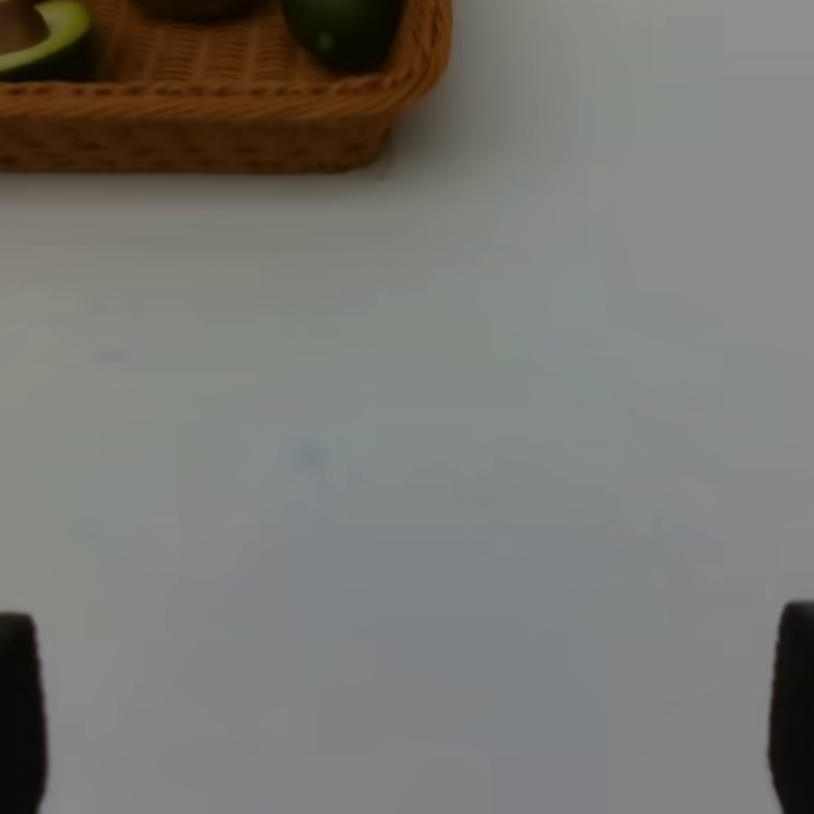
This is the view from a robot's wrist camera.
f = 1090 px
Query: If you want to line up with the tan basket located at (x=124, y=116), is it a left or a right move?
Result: left
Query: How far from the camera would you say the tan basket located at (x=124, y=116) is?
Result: 45.4 cm
